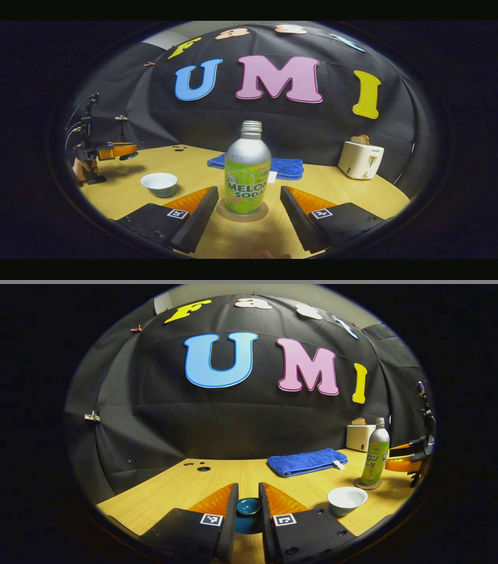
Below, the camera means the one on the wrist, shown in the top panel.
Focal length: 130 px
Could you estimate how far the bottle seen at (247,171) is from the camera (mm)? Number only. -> 144
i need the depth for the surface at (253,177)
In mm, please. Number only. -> 147
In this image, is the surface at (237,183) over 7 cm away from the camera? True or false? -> true
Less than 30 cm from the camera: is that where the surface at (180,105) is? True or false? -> false
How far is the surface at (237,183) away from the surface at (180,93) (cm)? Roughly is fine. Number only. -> 60
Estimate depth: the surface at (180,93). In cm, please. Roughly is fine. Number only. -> 51
